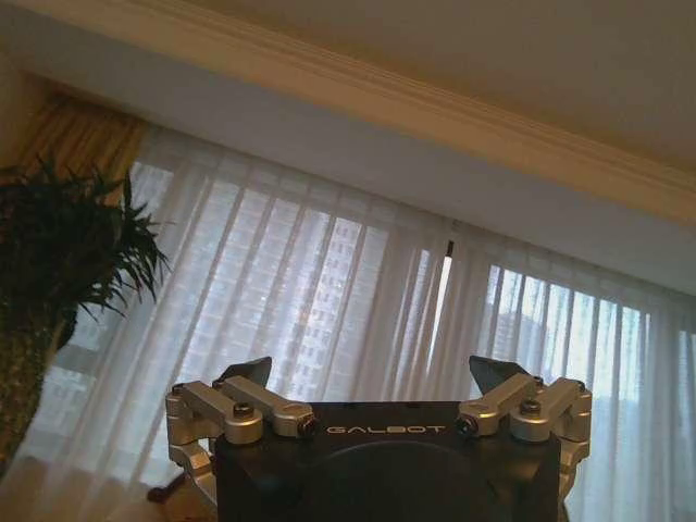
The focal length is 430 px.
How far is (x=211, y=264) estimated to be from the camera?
239.5 centimetres

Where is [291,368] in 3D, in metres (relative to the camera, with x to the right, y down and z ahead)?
(-0.314, 0.567, 2.329)

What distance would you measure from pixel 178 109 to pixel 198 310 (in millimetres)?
1035

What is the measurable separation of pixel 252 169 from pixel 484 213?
1.36 metres

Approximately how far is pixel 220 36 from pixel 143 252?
3.062 feet

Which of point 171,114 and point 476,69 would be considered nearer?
point 476,69

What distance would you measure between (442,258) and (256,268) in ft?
3.70

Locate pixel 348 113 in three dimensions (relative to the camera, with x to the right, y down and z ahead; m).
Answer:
(-0.005, -0.620, 1.764)

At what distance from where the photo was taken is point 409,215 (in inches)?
105.34

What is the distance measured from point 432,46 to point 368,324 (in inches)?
57.51

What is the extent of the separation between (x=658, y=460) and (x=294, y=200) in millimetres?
2659

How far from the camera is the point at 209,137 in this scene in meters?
2.29

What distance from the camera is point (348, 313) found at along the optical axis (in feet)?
8.06

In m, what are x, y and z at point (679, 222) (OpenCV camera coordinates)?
(1.463, -0.184, 1.884)

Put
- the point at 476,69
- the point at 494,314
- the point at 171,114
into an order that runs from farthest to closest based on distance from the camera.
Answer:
the point at 494,314 > the point at 171,114 > the point at 476,69

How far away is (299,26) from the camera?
5.519ft

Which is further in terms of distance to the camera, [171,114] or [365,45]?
[171,114]

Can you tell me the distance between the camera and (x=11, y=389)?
1.44 m

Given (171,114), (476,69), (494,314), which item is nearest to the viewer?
(476,69)

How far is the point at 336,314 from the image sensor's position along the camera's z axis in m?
2.44

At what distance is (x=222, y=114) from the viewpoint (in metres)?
2.02

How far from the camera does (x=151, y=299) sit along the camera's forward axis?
2.24 meters
